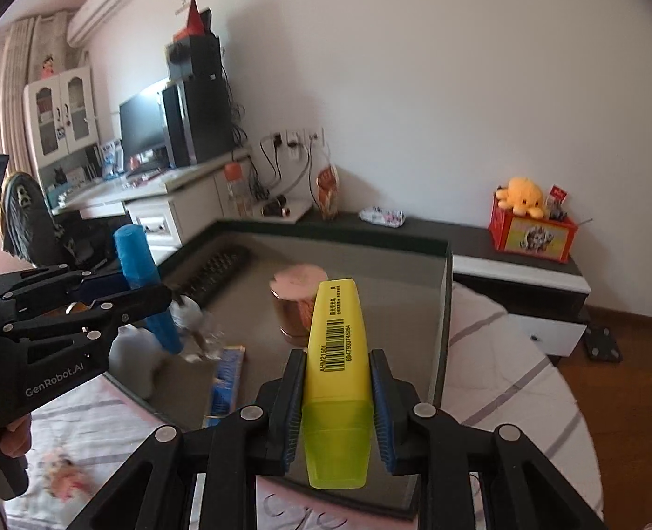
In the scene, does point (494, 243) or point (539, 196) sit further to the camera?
point (494, 243)

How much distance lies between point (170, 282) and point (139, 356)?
0.116m

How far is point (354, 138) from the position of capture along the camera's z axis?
1.114m

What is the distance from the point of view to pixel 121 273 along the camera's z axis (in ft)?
0.511

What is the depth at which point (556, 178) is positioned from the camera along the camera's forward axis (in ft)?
2.854

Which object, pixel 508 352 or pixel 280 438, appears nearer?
pixel 280 438

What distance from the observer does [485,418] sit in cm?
15.6

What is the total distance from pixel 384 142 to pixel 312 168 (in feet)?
1.117

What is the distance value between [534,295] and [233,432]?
107.5 cm

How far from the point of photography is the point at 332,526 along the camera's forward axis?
0.363ft

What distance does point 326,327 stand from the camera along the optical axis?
12.0 centimetres

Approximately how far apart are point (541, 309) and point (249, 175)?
4.463 feet

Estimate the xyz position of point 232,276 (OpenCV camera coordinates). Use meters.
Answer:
(-0.109, 0.012, 0.321)

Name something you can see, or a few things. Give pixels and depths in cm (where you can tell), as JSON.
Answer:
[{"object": "bed", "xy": [504, 387], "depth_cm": 17.3}, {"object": "small blurred pink toy", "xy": [65, 473]}]

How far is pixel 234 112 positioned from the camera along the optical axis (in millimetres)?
1200

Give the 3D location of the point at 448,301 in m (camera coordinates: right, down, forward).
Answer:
(0.091, 0.026, 0.199)

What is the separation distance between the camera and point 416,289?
11.13 inches

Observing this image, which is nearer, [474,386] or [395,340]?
[474,386]
